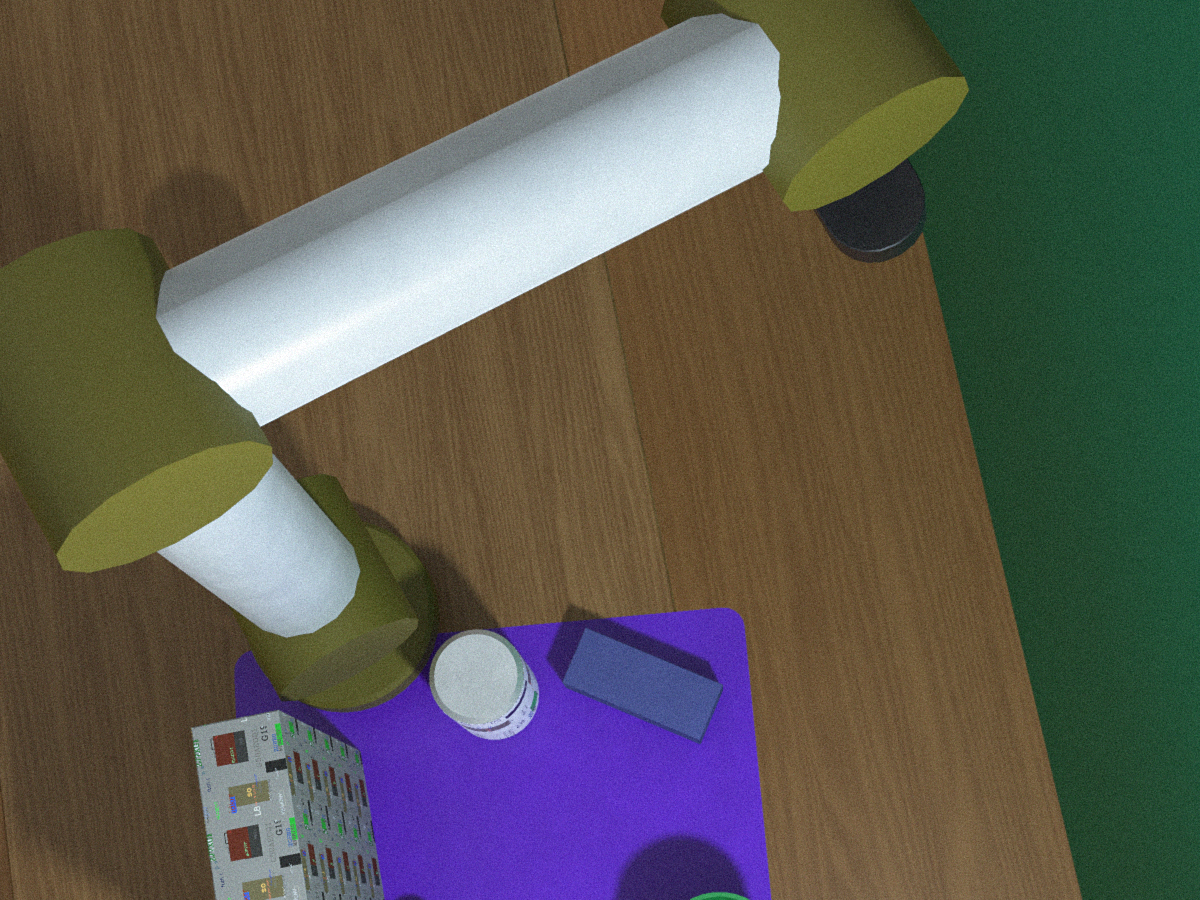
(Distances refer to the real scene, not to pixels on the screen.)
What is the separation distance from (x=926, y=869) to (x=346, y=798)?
921 mm

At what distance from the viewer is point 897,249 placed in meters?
1.18

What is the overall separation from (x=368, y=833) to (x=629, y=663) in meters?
0.23

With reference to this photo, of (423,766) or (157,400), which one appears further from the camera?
(423,766)

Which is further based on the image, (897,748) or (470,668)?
(897,748)

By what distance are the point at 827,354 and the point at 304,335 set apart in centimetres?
143.3

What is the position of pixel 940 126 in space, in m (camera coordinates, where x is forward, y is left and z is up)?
(1.059, -0.174, 0.166)

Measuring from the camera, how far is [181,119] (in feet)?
5.49

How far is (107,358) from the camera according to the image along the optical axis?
2.957ft

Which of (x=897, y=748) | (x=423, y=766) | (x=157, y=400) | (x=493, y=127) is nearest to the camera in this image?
(x=157, y=400)

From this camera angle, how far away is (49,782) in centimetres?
155.7

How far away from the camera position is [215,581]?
3.842ft

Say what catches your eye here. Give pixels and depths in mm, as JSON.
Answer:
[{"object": "block", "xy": [643, 685], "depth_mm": 1508}]

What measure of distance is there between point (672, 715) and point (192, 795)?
36.6cm

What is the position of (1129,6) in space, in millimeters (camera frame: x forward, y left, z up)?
(1322, -338, 283)

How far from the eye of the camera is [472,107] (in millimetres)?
1660

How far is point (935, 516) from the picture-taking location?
226.4cm

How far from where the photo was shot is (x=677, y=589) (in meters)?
2.26
